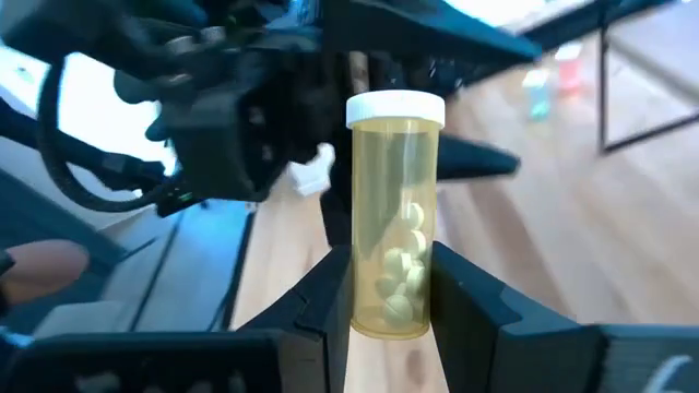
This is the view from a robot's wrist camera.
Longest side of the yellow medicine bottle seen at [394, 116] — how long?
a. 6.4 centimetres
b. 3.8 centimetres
a.
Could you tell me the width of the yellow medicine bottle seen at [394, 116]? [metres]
0.022 metres
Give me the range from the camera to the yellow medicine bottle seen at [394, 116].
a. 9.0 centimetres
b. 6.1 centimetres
a.
